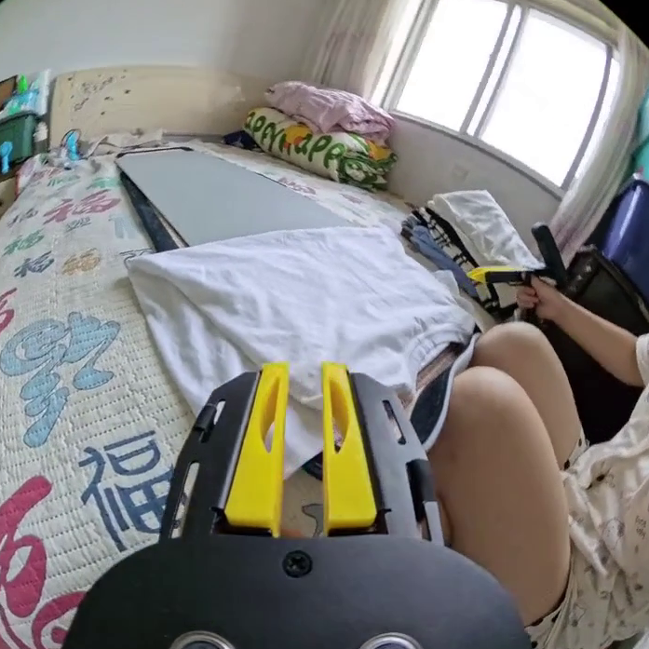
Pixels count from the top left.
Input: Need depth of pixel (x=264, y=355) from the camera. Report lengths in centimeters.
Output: ~39.5 cm
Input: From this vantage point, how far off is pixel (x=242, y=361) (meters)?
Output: ~0.389 m
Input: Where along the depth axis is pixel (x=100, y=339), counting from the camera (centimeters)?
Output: ~33.9 cm
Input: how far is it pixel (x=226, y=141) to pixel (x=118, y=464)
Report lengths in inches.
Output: ~125.8 in
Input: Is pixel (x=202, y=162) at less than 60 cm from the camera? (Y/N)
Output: N
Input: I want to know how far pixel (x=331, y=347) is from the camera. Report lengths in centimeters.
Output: ~45.1 cm
